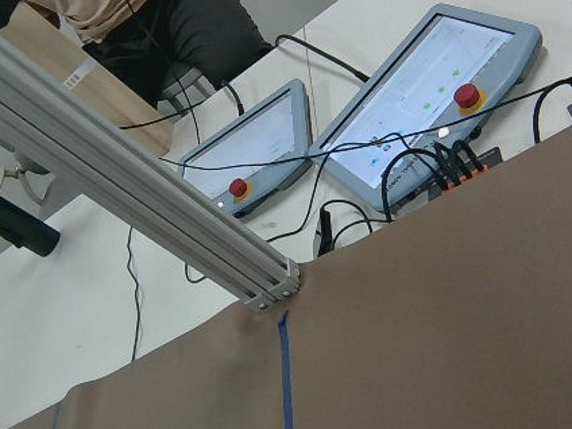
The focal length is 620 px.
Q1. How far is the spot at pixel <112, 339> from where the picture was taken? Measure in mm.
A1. 1066 mm

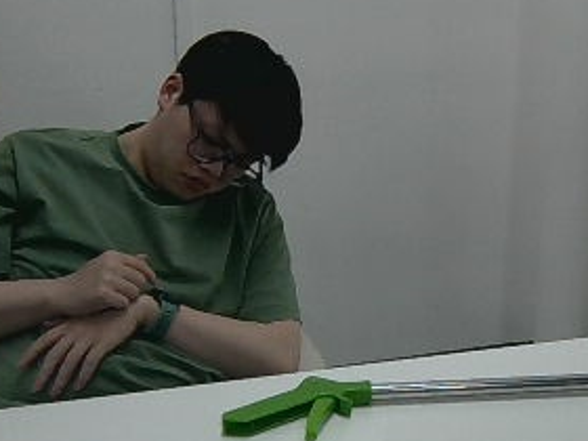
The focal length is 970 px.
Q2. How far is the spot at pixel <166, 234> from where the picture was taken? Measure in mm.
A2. 1483 mm

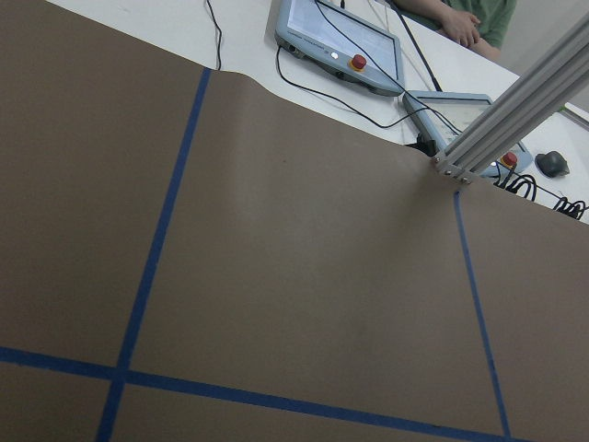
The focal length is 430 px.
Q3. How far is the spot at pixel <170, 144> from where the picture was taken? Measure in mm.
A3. 471 mm

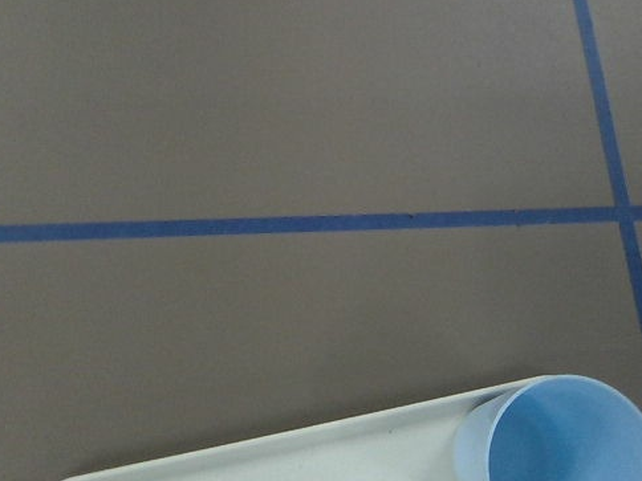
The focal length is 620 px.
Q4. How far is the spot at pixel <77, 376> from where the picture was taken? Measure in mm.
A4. 324 mm

